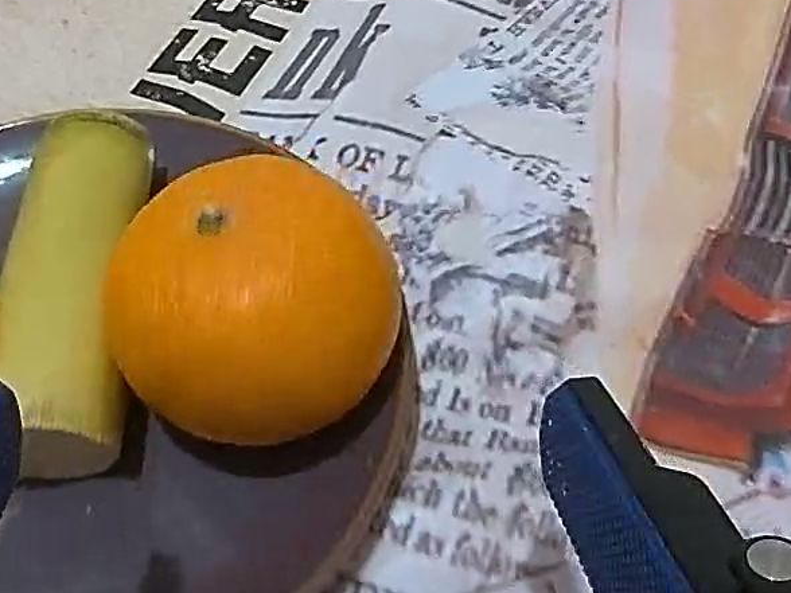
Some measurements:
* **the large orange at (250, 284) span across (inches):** 2.5
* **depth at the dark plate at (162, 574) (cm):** 17.1
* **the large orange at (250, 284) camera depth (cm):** 16.7
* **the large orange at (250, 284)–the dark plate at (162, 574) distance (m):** 0.070
